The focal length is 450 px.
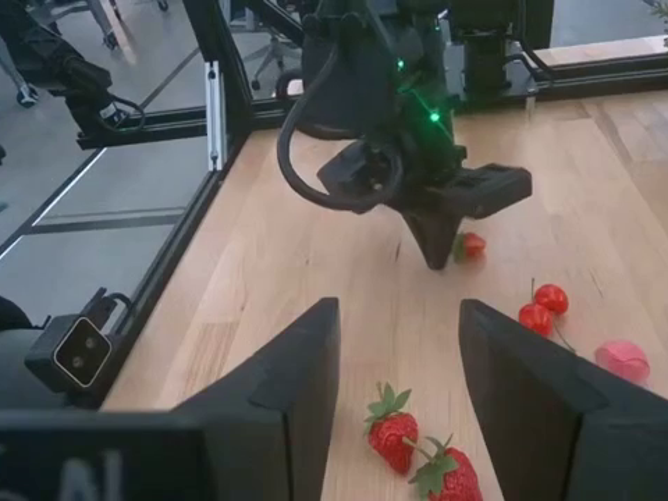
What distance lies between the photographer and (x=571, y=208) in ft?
1.43

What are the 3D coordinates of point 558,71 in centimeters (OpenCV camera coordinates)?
(32.2, -25.6, 62.4)

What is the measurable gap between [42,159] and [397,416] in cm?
334.9

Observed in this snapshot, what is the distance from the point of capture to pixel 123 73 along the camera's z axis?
11.426ft

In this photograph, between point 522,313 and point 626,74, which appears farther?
point 626,74

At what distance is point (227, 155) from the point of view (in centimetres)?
65.2

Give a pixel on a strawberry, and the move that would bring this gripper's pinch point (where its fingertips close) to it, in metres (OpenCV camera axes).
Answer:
(473, 247), offset (0.111, -0.021, 0.298)

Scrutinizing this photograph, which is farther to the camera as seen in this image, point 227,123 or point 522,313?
point 227,123

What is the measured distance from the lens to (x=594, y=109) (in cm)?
56.7

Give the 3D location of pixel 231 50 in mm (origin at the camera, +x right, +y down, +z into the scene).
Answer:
(-142, -281, 642)

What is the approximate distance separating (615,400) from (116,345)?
0.42m

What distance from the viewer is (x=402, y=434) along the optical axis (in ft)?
0.91

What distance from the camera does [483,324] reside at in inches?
3.43

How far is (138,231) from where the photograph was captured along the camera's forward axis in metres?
2.07

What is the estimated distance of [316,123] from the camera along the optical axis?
285mm

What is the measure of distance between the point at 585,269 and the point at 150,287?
0.41 metres

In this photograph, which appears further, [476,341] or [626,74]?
[626,74]

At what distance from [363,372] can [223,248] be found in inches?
9.12
